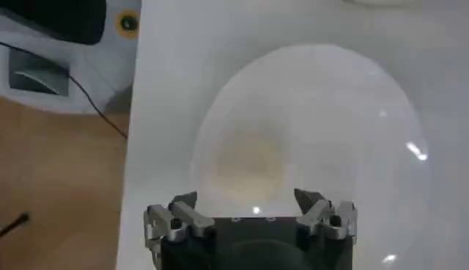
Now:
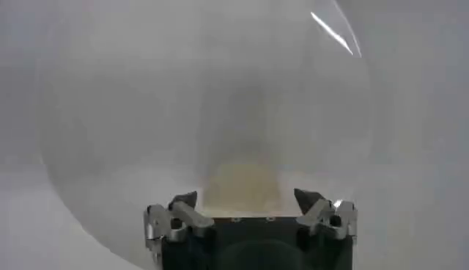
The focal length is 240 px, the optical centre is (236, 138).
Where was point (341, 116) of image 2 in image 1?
[404, 179]
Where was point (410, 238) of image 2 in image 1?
out of view
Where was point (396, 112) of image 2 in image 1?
[445, 177]
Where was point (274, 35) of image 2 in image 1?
[358, 115]
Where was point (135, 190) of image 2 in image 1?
hidden
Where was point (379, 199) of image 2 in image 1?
[429, 248]
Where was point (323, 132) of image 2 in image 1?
[388, 190]
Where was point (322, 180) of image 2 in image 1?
[385, 227]
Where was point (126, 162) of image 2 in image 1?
[244, 202]
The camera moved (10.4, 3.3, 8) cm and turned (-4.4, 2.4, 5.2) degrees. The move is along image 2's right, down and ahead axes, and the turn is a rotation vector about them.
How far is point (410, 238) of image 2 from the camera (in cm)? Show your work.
Match in image 1: out of view, so can't triangulate
Depth: about 29.0 cm
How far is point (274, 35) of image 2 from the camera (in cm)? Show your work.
Match in image 1: (358, 115)
Lens distortion: small
Without the rotation = (358, 115) rotated by (4.4, -2.4, -5.2) degrees = (344, 86)
Shift in x = 344 - 274 = 70 px
Pixels from centre = 344 - 236 = 108 px
Depth = (focal length * move right - pixels from centre * move ahead) / shift = (240 * 10.4 - 108 * 8) / 70 = (2496 - 864) / 70 = 1632 / 70 = 23.3 cm
